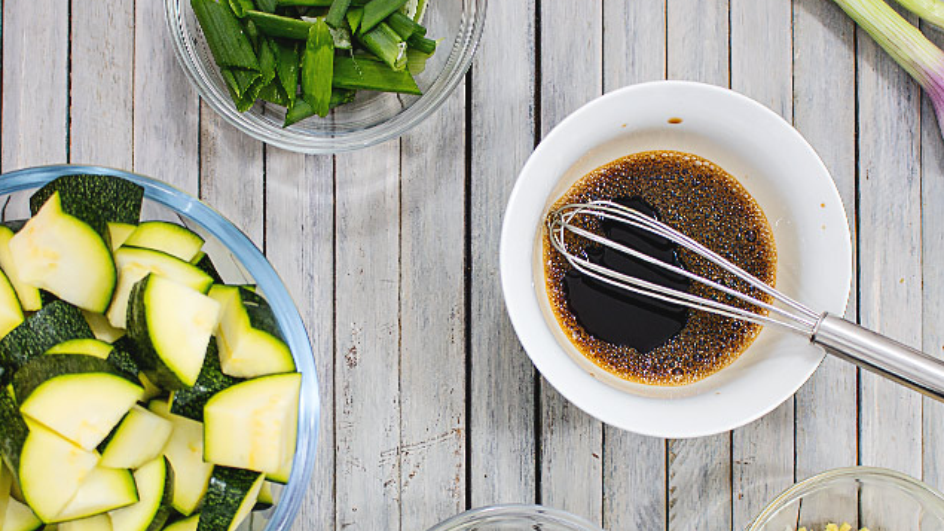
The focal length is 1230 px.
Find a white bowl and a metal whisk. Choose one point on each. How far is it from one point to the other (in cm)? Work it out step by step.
White bowl: at (758, 174), depth ≈ 50.6 cm
Metal whisk: at (797, 322), depth ≈ 49.2 cm
Offset in the image plane ≈ 6.2 cm
Depth offset = 50.6 - 49.2 = 1.4 cm
Distance = √(offset in the image plane² + depth offset²) = √(6.2² + 1.4²) = 6.4 cm
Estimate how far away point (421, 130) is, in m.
0.531
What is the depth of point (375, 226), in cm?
53.1
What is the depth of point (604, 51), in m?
0.536
